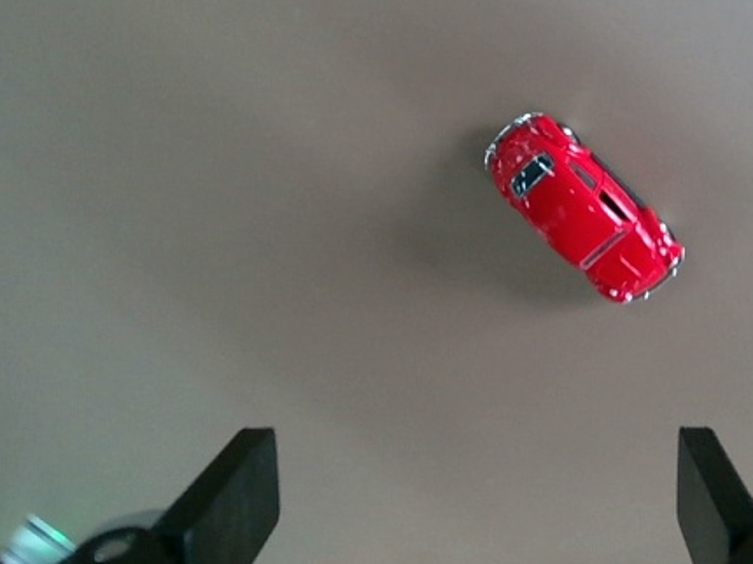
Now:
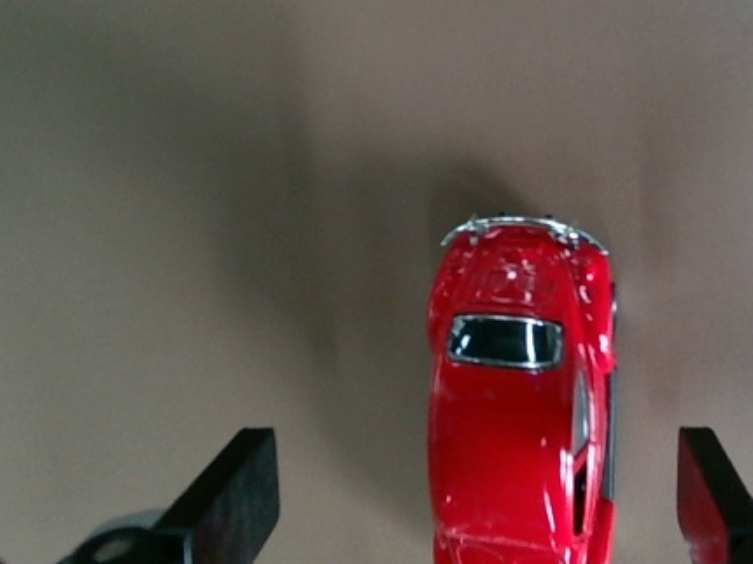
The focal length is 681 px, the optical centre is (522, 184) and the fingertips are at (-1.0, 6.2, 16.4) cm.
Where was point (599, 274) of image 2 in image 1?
[547, 121]
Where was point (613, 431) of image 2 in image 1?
[622, 176]
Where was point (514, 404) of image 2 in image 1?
[557, 190]
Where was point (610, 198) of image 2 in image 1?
[531, 95]
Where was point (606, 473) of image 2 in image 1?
[634, 194]
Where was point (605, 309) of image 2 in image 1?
[560, 130]
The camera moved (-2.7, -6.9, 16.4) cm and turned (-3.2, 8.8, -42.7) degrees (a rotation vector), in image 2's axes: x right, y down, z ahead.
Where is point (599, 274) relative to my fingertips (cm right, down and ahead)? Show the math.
Match in image 1: (547, 121)
Lens distortion: small
With the camera's turn undone = (547, 121) rotated by (3.2, -8.8, 42.7) degrees = (502, 82)
Parallax in y = 82 - 274 = -192 px
Pixels from centre = 82 - 184 = -102 px
Depth = (focal length · move down - pixels from centre · move ahead) / parallax = (681 · (-6.9) - (-102) · 16.4) / (-192) = (-4698.9 - (-1672.8)) / (-192) = -3026.1 / (-192) = 15.8 cm
Right of the camera = (x - centre x) · depth / focal length = (599 - 522) · 15.8 / 681 = 1.8 cm
Down from the camera = (y - centre y) · depth / focal length = (274 - 184) · 15.8 / 681 = 2.1 cm
Offset = (right, down, depth) - fingertips = (1.8, 2.1, 15.8) - (-1.0, 6.2, 16.4) = (2.8, -4.1, -0.6) cm
Would closing now pinch that exact spot? no
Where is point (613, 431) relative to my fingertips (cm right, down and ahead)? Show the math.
Match in image 1: (622, 176)
Lens distortion: small
With the camera's turn undone = (622, 176) rotated by (3.2, -8.8, 42.7) degrees = (519, 174)
Parallax in y = 174 - 431 = -257 px
Pixels from centre = 174 - 184 = -10 px
Depth = (focal length · move down - pixels from centre · move ahead) / parallax = (681 · (-6.9) - (-10) · 16.4) / (-257) = (-4698.9 - (-164)) / (-257) = -4534.9 / (-257) = 17.6 cm
Right of the camera = (x - centre x) · depth / focal length = (613 - 522) · 17.6 / 681 = 2.4 cm
Down from the camera = (y - centre y) · depth / focal length = (431 - 184) · 17.6 / 681 = 6.4 cm
Offset = (right, down, depth) - fingertips = (2.4, 6.4, 17.6) - (-1.0, 6.2, 16.4) = (3.4, 0.2, 1.2) cm
Would closing now pinch that exact spot? maybe
